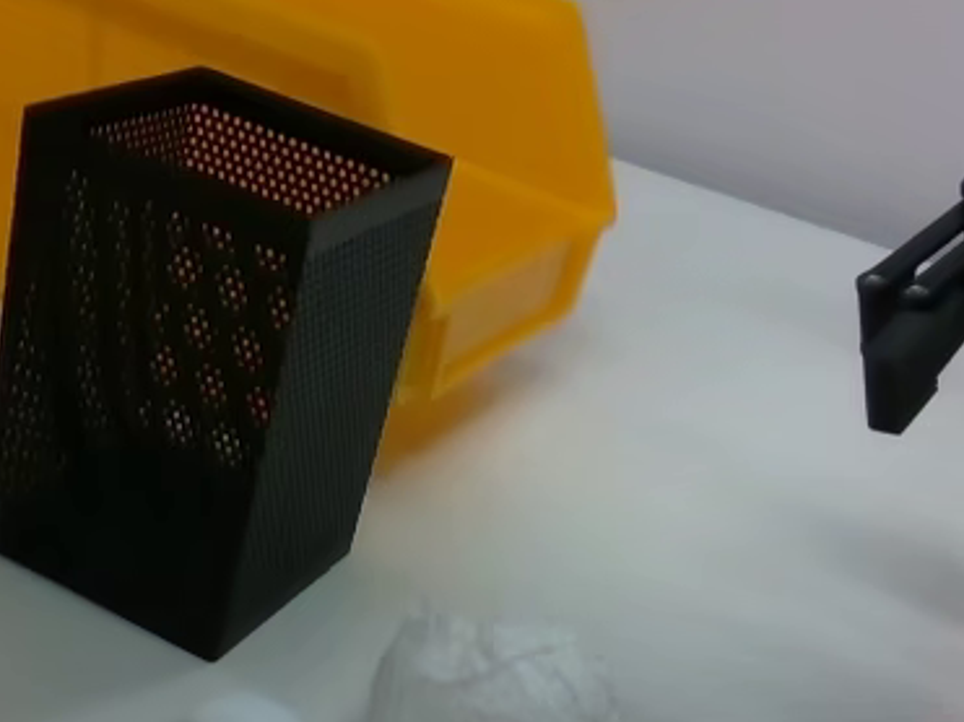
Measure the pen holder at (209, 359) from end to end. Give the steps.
True span ≈ 13.1 cm
Edges: (111, 613), (253, 86)
Span in the image = √((253 - 111)² + (613 - 86)²) = 546 px
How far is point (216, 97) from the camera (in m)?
0.39
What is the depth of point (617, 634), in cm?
41.3
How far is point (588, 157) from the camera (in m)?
0.51
